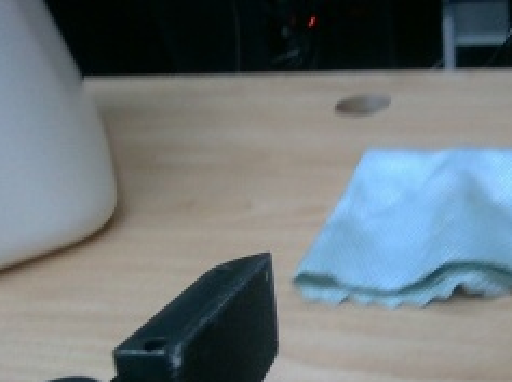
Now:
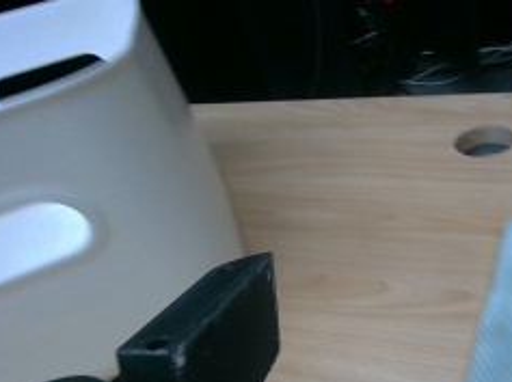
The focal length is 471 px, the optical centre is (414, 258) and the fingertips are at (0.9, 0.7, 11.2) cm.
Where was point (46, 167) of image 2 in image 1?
out of view
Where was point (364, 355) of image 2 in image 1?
[220, 254]
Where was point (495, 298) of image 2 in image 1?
[343, 204]
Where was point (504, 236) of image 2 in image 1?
[361, 161]
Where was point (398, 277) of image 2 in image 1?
[263, 199]
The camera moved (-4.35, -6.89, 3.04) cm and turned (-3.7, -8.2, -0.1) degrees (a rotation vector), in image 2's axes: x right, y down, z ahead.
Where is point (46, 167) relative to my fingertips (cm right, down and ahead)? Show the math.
Same point in image 1: out of view, so can't triangulate
Estimated depth ≈ 18.1 cm
Right of the camera ≈ -14.3 cm
Down from the camera ≈ -3.5 cm
Offset = (right, down, depth) - fingertips = (-14.3, -3.5, 18.1) - (0.9, 0.7, 11.2) = (-15.2, -4.2, 6.9) cm
Between the fingers? no
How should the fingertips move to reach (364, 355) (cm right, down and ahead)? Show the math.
Same point in image 1: (220, 254)
Lens distortion: small
Without the rotation = (220, 254) rotated by (3.7, 8.2, 0.1) degrees = (295, 224)
Shift in y = 224 - 355 = -131 px
Pixels from centre = 224 - 258 = -34 px
Depth = (focal length × move down - pixels from centre × move ahead) / shift = (471 × (-6.89) - (-34) × 3.04) / (-131) = (-3245.19 - (-103.36)) / (-131) = -3141.83 / (-131) = 24.0 cm
Right of the camera = (x - centre x) × depth / focal length = (364 - 414) × 24.0 / 471 = -2.5 cm
Down from the camera = (y - centre y) × depth / focal length = (355 - 258) × 24.0 / 471 = 4.9 cm
Offset = (right, down, depth) - fingertips = (-2.5, 4.9, 24.0) - (0.9, 0.7, 11.2) = (-3.4, 4.2, 12.8) cm
Between the fingers? no
